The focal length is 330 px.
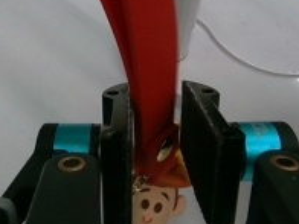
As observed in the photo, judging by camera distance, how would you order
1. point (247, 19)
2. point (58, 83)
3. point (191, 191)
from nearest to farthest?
point (191, 191) → point (58, 83) → point (247, 19)

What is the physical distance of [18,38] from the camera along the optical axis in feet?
0.724

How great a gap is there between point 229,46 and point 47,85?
0.122m

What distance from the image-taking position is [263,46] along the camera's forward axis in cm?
22.6

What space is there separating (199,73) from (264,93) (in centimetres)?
4.0

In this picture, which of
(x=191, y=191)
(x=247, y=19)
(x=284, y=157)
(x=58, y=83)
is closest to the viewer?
(x=284, y=157)

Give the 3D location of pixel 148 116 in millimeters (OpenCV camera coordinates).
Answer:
(0, 1, 96)

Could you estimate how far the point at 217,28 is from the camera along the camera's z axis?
0.754ft

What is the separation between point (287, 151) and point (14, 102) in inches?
6.70

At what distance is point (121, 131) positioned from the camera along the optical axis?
3.12 inches

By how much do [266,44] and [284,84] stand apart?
0.035 metres

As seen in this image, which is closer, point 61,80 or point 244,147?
point 244,147

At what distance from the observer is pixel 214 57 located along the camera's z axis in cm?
21.0

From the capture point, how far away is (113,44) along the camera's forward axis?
0.222 metres

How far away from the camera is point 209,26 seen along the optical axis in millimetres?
230

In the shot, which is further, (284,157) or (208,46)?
(208,46)

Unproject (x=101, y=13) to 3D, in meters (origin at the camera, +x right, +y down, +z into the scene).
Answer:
(-0.034, -0.070, 0.231)

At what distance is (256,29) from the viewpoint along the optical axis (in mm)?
231

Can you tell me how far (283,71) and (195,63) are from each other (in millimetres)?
57

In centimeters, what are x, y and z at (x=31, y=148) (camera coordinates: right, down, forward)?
(-7.0, 2.2, 19.3)

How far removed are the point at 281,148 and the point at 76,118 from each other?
0.467 feet

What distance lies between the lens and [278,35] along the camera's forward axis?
23.0cm

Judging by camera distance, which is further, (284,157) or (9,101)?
(9,101)
